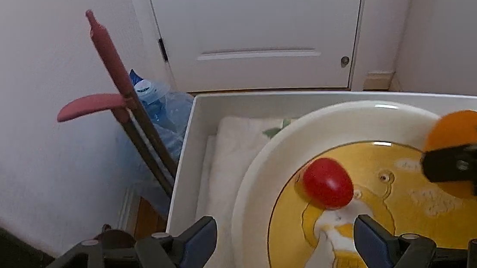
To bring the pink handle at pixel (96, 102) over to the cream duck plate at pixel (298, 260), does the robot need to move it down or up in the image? down
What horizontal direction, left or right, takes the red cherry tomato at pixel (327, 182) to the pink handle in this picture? left
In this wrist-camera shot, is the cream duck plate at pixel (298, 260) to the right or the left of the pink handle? right
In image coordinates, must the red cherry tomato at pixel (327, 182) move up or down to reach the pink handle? up
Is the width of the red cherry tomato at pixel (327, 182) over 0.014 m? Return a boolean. true
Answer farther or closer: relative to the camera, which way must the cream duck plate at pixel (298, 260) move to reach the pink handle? farther
